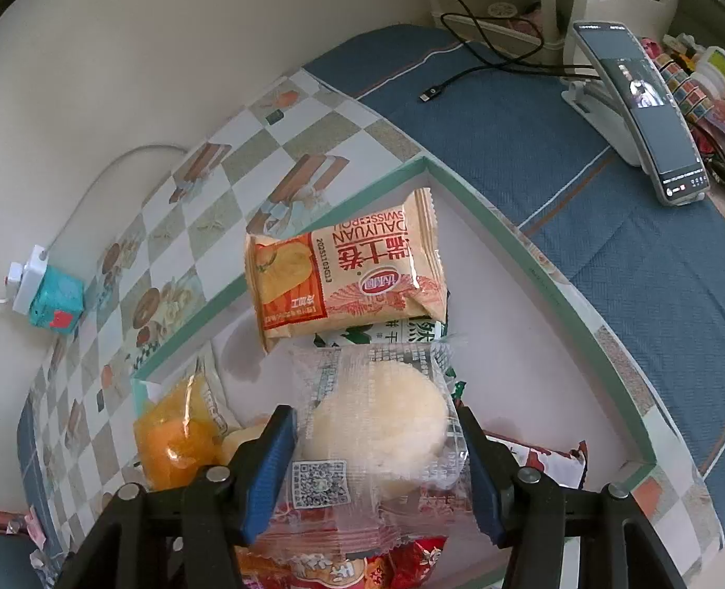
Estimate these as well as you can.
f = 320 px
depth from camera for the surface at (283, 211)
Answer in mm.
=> approximately 266 mm
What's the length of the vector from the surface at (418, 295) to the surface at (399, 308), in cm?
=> approximately 1.1 cm
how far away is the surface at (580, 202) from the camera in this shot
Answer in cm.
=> approximately 18.6 cm
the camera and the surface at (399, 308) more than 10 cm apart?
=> yes
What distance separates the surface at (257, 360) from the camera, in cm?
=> approximately 21.7 cm
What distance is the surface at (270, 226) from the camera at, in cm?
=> approximately 26.3 cm
